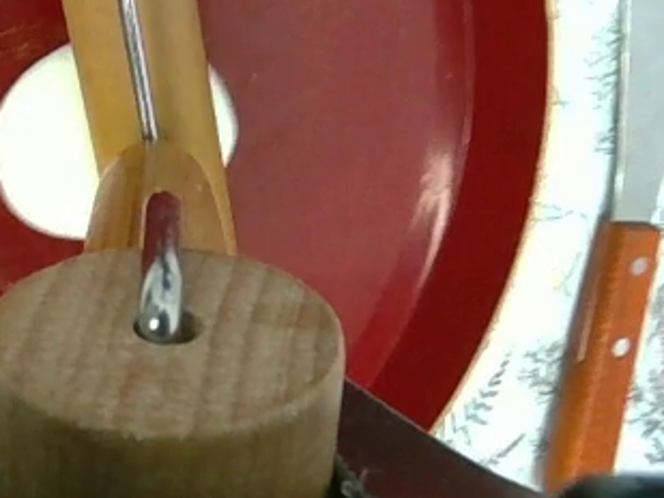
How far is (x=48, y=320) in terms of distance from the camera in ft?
0.29

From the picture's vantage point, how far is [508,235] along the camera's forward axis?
305 millimetres

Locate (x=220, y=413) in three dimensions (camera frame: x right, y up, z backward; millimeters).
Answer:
(-9, -14, -78)

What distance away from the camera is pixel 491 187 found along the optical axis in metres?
0.31

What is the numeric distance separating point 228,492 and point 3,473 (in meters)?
0.02

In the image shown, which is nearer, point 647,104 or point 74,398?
point 74,398

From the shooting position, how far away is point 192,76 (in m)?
0.20

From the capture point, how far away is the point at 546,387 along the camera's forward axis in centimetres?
37.7

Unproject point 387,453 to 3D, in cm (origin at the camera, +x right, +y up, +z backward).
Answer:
(0.5, -1.9, -8.8)

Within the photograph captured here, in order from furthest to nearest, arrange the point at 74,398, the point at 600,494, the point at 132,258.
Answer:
the point at 132,258
the point at 74,398
the point at 600,494

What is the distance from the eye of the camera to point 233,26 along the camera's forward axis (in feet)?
0.83

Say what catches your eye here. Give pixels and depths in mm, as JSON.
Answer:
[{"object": "dough", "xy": [46, 142], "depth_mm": 228}, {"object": "rolling pin", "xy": [179, 24], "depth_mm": 198}]

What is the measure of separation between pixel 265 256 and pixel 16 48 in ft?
0.32

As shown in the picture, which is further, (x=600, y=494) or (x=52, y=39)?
(x=52, y=39)

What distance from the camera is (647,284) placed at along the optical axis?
36.6cm

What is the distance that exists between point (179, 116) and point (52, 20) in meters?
0.05

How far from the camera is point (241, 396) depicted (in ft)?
0.27

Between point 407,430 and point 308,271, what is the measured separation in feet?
0.65
